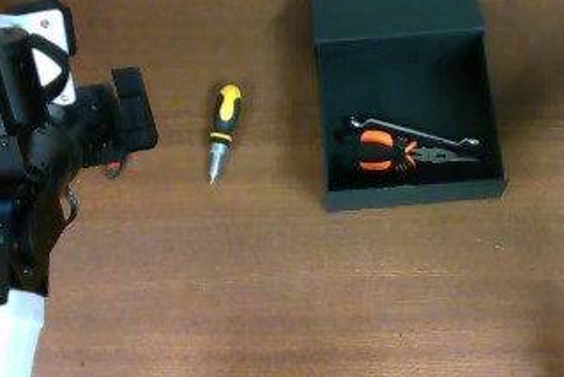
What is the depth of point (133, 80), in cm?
63.9
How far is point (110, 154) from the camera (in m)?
0.629
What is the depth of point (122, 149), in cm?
62.9
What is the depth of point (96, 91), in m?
0.611
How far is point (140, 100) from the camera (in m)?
0.638
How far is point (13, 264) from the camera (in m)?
0.444
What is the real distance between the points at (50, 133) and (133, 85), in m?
0.093
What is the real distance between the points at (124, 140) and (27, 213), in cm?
17.7
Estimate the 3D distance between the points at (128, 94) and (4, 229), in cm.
21.0
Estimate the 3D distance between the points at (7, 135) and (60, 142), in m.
0.077
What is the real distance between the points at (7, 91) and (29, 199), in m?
0.075
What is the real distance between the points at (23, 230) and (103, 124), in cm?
17.2
